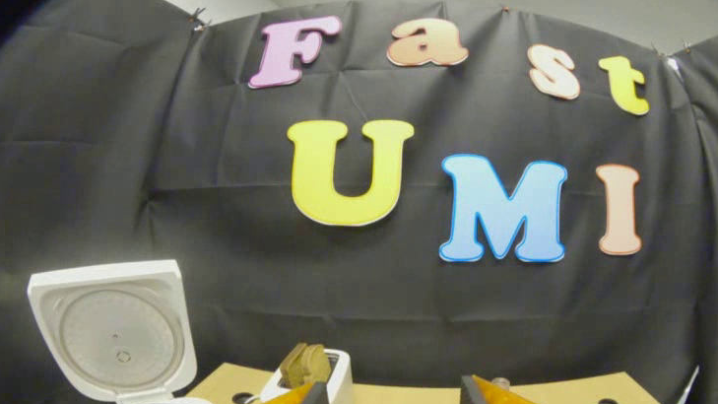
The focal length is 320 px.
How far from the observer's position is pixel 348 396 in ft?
1.783

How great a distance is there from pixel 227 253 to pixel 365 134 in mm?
605

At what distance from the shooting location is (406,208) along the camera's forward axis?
882 mm

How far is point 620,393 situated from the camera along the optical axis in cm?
45.9

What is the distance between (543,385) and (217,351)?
1.078m

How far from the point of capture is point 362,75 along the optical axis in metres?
0.962

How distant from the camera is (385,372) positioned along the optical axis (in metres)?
0.838

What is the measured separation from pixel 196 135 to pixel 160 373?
2.900ft

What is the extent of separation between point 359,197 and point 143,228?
0.765 m

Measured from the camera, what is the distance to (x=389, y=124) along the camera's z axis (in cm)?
91.6

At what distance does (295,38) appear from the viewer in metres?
1.021

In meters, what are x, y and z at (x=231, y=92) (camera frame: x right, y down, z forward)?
(-0.462, -0.464, 1.015)

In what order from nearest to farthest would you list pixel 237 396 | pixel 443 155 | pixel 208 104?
1. pixel 237 396
2. pixel 443 155
3. pixel 208 104

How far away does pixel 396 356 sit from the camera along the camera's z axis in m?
0.838

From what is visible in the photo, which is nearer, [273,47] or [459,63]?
[459,63]

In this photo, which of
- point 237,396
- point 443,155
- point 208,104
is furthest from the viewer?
point 208,104

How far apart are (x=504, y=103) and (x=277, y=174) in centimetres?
74.2

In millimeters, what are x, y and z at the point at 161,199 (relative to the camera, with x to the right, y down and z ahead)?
(-715, -40, 976)

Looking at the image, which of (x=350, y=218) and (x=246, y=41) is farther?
(x=246, y=41)

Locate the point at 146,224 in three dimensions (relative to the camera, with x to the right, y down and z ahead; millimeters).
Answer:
(-756, 53, 928)

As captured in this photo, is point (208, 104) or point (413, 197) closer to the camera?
point (413, 197)

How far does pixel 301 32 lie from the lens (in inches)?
40.47

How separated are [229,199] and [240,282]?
0.302m
